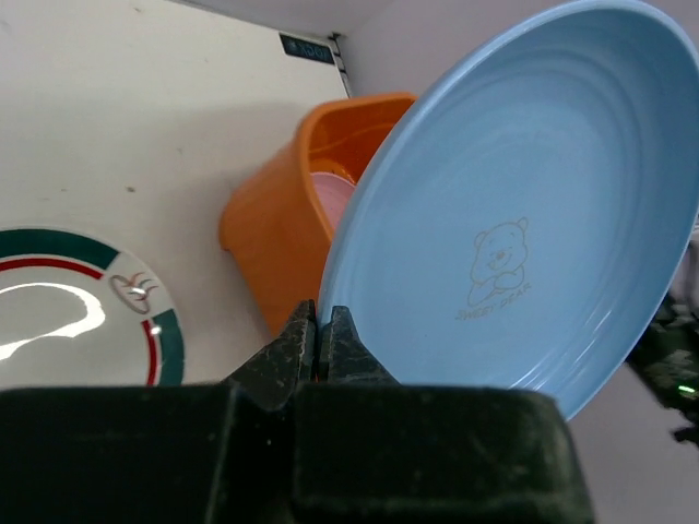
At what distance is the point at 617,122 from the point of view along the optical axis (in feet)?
0.569

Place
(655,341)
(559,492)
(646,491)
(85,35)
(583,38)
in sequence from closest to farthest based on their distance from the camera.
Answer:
(559,492)
(583,38)
(655,341)
(85,35)
(646,491)

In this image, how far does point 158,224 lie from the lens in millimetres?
405

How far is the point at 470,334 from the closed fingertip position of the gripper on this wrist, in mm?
85

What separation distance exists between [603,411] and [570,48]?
62.1 centimetres

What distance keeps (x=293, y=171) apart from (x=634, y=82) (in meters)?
0.232

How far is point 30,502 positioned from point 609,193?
0.743ft

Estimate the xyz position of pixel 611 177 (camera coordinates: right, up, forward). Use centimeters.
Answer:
(12.1, 4.0, 19.1)

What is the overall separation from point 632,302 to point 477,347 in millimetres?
87

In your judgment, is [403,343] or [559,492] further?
[403,343]

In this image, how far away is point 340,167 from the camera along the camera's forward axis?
1.905 feet

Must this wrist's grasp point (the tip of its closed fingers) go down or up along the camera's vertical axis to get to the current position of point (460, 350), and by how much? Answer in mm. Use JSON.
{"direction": "down", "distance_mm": 23}

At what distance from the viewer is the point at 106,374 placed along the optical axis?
341 mm

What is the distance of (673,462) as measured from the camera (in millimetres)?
567

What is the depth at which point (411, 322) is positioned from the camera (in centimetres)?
17.7

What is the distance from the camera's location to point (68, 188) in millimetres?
355

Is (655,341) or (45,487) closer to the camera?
(45,487)

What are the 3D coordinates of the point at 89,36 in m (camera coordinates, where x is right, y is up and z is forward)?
(-0.238, 0.217, 0.401)

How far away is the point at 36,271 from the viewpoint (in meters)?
0.321

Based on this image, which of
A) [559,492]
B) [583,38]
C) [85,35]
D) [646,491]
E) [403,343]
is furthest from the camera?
[646,491]

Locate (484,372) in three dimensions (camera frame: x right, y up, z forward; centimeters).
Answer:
(7.1, -5.3, 21.3)

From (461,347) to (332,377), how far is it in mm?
133

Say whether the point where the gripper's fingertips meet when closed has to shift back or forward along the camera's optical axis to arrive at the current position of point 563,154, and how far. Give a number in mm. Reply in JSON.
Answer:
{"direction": "forward", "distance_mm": 24}

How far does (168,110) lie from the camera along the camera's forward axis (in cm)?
44.2

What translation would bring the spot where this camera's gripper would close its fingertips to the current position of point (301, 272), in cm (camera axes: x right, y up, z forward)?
(-2.8, 1.1, 22.1)

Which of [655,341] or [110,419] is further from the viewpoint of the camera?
[655,341]

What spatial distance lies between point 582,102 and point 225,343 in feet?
1.187
